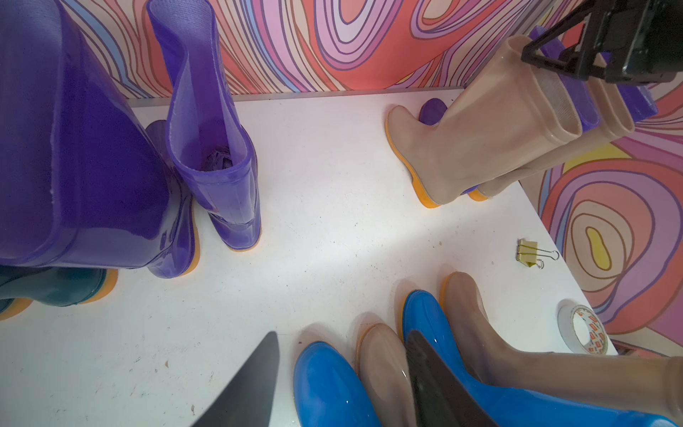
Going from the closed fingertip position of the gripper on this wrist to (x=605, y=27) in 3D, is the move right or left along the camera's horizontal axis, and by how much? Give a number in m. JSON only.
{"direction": "right", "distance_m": 0.232}

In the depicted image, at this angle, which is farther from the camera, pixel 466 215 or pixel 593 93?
pixel 466 215

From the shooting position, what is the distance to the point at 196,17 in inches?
7.26

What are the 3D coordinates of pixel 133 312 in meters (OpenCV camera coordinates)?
(-0.284, 0.130, 0.324)

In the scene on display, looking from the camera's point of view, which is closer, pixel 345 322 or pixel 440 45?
pixel 345 322

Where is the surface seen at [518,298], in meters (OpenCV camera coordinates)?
(0.366, 0.172, 0.497)

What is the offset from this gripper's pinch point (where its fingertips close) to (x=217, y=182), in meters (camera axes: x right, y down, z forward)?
(-0.080, -0.067, 0.057)

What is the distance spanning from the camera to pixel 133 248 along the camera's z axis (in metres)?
0.19

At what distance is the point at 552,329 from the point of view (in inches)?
19.28

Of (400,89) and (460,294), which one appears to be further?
(400,89)

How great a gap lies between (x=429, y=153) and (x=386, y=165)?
99 millimetres

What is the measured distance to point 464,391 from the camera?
0.07 m

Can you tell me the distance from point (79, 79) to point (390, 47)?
0.56 metres

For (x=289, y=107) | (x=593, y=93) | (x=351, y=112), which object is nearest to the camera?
(x=593, y=93)

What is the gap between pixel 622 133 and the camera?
0.32 m

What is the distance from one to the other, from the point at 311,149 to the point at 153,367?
1.323ft

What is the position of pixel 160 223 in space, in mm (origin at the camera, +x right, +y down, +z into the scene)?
(-181, 12, 238)

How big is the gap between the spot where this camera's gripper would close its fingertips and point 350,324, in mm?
322

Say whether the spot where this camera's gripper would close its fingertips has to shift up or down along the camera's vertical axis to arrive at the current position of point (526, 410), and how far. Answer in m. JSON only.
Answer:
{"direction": "down", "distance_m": 0.132}

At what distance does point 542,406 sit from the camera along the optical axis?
0.22 m

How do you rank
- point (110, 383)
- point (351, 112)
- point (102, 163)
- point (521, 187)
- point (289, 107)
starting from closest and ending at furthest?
1. point (102, 163)
2. point (110, 383)
3. point (289, 107)
4. point (351, 112)
5. point (521, 187)

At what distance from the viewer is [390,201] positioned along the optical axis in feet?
1.65

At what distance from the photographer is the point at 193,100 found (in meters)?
0.19

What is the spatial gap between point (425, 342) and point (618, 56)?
0.30 meters

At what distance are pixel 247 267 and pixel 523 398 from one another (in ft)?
1.24

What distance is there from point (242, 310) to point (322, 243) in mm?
159

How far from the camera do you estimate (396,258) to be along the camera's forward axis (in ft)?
1.50
